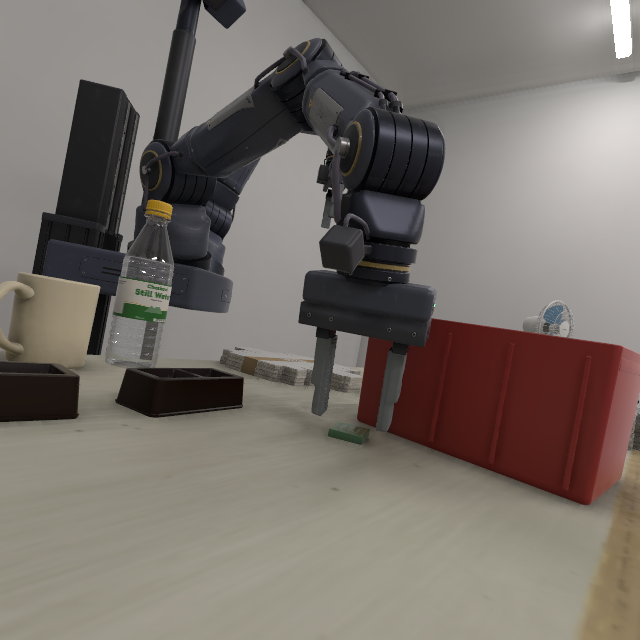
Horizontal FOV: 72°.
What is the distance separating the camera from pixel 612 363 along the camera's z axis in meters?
0.329

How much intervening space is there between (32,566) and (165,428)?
0.601 ft

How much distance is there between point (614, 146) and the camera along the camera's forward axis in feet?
8.863

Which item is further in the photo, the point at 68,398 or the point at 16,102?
the point at 16,102

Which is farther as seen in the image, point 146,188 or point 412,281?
point 412,281

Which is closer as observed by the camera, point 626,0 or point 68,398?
point 68,398

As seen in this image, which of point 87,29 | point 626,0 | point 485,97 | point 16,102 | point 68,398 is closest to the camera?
point 68,398

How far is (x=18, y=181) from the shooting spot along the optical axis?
1.623 m

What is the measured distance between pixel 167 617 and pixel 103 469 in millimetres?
125

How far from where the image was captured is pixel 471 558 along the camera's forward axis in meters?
0.217

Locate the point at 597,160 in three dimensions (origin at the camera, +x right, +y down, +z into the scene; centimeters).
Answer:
(174.3, -100.2, 274.8)

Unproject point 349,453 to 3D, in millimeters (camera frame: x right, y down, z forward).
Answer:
(24, 109, 358)

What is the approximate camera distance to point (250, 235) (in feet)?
8.343

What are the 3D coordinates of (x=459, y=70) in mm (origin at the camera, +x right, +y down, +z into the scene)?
(951, -1701, 2983)

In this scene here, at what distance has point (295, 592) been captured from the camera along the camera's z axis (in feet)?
0.542

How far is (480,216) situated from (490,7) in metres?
1.249

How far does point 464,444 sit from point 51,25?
207.0 centimetres

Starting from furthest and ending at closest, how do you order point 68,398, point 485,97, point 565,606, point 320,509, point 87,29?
point 485,97
point 87,29
point 68,398
point 320,509
point 565,606

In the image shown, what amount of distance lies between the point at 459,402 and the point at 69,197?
904 millimetres

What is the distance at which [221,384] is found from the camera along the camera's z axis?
0.421 meters

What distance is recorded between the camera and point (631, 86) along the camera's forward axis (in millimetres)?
2682

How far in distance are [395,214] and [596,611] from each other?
10.89 inches

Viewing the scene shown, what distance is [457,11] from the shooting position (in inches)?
96.83
